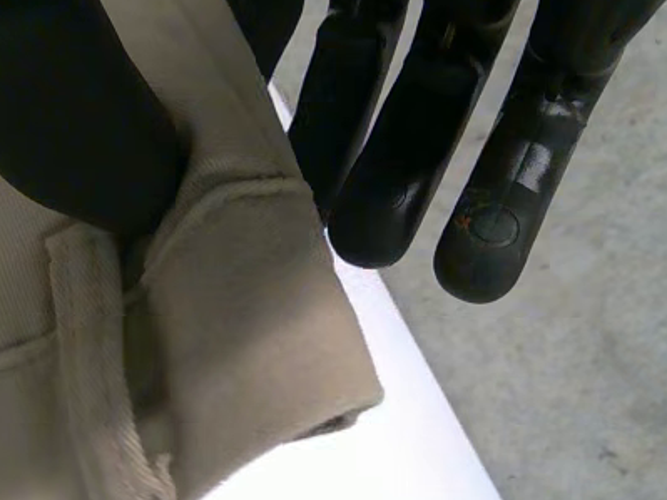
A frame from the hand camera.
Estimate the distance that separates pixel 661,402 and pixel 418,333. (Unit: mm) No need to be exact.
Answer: approx. 221 millimetres
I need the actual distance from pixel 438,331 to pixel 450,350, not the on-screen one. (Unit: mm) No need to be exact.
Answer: approx. 21 millimetres
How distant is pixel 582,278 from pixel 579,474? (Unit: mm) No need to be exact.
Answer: approx. 179 millimetres
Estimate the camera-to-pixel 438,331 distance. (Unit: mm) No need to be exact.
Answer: approx. 665 millimetres
